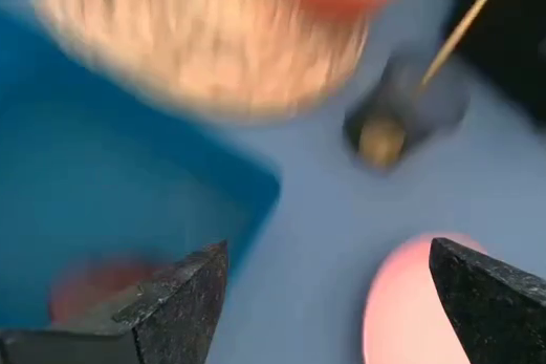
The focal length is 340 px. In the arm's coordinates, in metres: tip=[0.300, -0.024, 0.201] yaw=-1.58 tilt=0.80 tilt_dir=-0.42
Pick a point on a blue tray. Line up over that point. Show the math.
Blue tray: pixel (106, 179)
Where the gripper would land: (228, 296)
Offset right in the picture ~ -0.109 m
Offset up in the picture ~ 0.089 m
Picture right, in the arm's axes = (cos(yaw), sin(yaw)) = (cos(-1.58), sin(-1.58)) = (-0.009, -1.000)
Picture up, in the arm's axes = (-sin(yaw), cos(yaw)) = (1.000, -0.009)
Move = offset right * picture right + offset up * picture up = -0.109 * (-0.009, -1.000) + 0.089 * (1.000, -0.009) = (0.090, 0.108) m
Target = tip + move = (0.300, -0.024) + (0.090, 0.108) = (0.390, 0.084) m
Length of the move = sqrt(0.090**2 + 0.108**2) = 0.141 m
Already lined up (within 0.02 m)? 0.141 >= 0.02, so no
